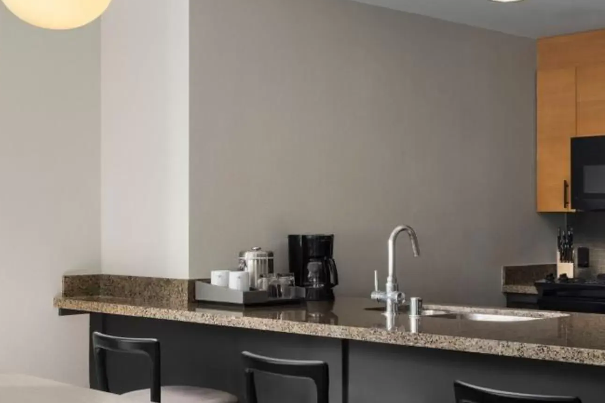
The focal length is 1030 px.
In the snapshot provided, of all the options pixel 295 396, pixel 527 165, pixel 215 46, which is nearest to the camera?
pixel 295 396

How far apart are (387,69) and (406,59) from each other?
160 millimetres

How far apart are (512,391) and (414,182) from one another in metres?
2.30

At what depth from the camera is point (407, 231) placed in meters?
3.95

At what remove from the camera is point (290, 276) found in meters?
4.30

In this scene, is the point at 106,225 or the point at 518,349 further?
the point at 106,225

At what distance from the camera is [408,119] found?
204 inches

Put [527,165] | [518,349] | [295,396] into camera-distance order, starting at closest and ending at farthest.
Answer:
1. [518,349]
2. [295,396]
3. [527,165]

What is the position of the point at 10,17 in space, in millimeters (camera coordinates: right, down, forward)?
(-1232, -773, 4376)

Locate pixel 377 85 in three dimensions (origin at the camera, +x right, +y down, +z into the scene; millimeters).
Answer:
(359, -556, 5025)

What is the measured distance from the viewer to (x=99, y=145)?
15.3 ft

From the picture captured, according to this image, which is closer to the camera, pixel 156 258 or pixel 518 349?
pixel 518 349

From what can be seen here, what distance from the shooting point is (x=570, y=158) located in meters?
5.76

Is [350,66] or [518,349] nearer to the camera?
[518,349]

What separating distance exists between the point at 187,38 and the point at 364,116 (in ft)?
3.52

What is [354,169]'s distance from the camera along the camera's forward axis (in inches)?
193

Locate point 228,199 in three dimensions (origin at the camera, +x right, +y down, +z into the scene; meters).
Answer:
(-0.31, -0.01, 4.38)

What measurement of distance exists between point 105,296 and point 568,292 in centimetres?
238

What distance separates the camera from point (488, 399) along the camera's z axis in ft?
8.03

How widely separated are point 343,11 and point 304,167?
78 centimetres

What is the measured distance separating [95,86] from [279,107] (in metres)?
0.84

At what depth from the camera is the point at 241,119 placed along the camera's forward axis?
4.44m

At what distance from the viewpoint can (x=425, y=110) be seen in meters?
5.28
